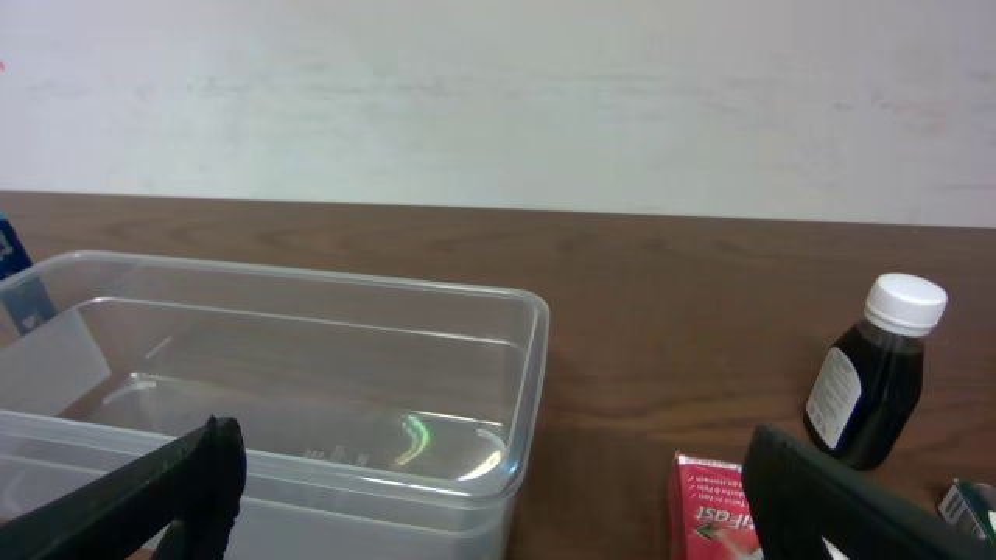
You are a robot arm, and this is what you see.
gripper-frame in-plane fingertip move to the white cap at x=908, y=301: 20.2 cm right, then 4.1 cm down.
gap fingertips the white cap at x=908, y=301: 25.3 cm.
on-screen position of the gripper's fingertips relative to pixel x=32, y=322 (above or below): Below.
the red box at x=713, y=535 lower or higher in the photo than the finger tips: Lower.
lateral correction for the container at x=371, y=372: Left.
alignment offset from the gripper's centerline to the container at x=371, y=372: 8.0 cm left, then 12.0 cm down.
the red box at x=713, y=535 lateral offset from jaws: 9.7 cm right.
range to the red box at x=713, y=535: 22.2 cm.
